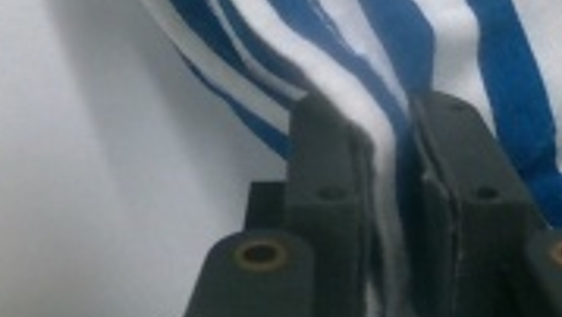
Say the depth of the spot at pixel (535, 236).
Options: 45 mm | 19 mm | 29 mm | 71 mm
71 mm
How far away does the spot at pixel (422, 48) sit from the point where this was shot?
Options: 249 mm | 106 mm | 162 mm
106 mm
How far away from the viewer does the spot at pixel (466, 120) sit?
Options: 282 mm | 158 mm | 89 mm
89 mm
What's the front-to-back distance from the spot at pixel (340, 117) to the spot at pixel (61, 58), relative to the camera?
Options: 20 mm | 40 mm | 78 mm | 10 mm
40 mm
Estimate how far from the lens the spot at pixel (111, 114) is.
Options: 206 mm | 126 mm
126 mm
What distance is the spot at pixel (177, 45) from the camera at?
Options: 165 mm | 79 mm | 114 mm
114 mm
